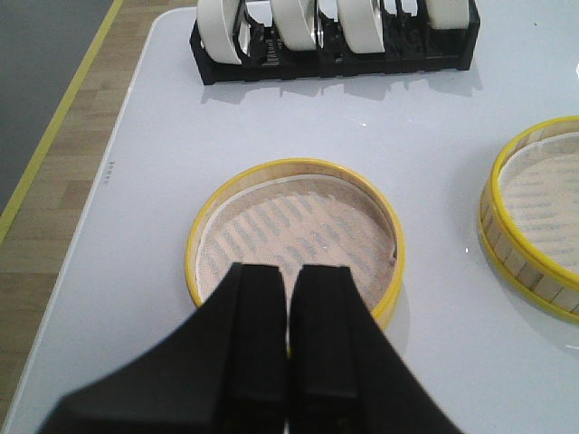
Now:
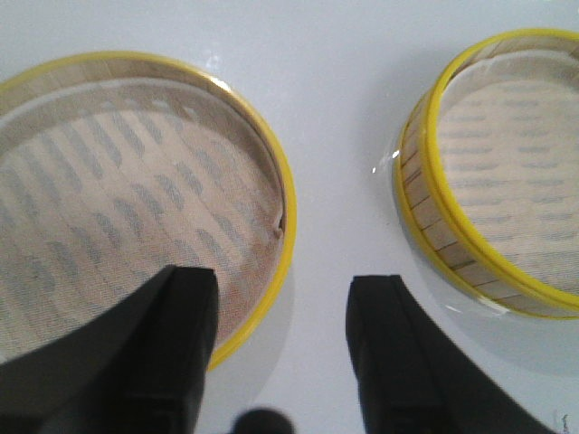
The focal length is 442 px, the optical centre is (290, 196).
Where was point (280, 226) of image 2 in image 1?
[393, 256]
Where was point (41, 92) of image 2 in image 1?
[244, 188]
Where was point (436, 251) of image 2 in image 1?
[516, 278]
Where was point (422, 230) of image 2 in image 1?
[503, 262]
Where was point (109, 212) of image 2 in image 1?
[284, 254]
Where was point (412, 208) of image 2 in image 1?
[493, 248]
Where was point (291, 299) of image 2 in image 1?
[407, 315]
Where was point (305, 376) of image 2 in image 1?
[423, 369]
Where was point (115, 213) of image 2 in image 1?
[287, 255]
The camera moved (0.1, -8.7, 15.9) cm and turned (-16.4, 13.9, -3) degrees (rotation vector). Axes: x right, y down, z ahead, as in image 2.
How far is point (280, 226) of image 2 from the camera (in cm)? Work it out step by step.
Match in image 1: (393, 256)
Lens distortion: small
With the camera's turn undone = (393, 256) rotated by (16.4, -13.9, 3) degrees = (283, 131)
Shift in y = 131 - 226 = -95 px
Pixels from centre = 131 - 196 = -65 px
Depth = (focal length · move down - pixels from centre · move ahead) / shift = (442 · (-8.7) - (-65) · 15.9) / (-95) = (-3845.4 - (-1033.5)) / (-95) = -2811.9 / (-95) = 29.6 cm
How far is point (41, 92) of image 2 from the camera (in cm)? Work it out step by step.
Match in image 1: (244, 188)
Lens distortion: small
With the camera's turn undone = (244, 188) rotated by (16.4, -13.9, 3) degrees = (129, 46)
Shift in x = 129 - 41 = 88 px
Pixels from centre = 129 - 290 = -161 px
Depth = (focal length · move right - pixels from centre · move ahead) / shift = (442 · 0.1 - (-161) · 15.9) / 88 = (44.2 - (-2559.9)) / 88 = 2604.1 / 88 = 29.6 cm
